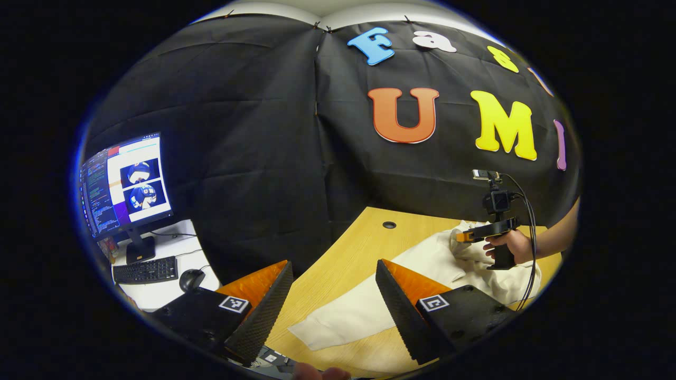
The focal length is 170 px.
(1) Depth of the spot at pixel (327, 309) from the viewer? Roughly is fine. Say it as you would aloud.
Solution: Twenty-six centimetres
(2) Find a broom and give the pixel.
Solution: Broom not visible
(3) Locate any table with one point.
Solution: (343, 253)
